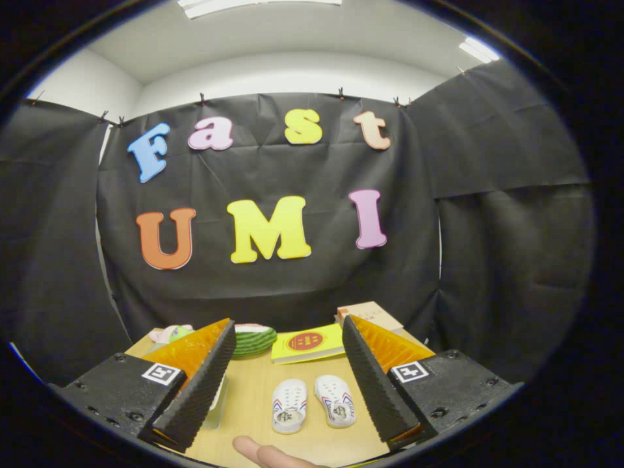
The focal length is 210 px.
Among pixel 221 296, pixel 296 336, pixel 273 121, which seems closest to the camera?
pixel 296 336

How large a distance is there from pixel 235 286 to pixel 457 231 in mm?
1133

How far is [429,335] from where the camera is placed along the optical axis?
103.1 centimetres

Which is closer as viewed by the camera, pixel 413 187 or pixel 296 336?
pixel 296 336

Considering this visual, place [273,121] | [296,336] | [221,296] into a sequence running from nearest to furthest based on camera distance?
[296,336] → [221,296] → [273,121]

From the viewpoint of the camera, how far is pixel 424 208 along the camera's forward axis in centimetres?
103.8

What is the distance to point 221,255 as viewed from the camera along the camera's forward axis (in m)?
0.894

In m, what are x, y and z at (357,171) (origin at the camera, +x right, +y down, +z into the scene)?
(0.235, -0.361, 1.030)

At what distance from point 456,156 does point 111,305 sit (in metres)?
1.980

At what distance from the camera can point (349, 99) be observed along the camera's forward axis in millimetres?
1073

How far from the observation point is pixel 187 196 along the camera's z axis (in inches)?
35.16

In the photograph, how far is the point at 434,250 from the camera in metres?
1.031

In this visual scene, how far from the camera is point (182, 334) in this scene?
1.943 feet

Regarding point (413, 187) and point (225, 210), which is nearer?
point (225, 210)

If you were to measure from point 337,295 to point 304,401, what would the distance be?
64.2cm

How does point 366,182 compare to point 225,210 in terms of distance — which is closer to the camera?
point 225,210

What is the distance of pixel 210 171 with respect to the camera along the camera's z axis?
3.018 feet

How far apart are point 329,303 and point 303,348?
0.350m

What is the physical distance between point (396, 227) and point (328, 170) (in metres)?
0.475

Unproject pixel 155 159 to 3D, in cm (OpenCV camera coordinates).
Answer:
(-83.5, -48.7, 86.8)

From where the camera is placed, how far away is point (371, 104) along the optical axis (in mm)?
1083

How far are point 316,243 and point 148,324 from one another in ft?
3.344

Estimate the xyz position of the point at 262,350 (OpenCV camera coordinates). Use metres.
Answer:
(-0.167, 0.477, 0.639)
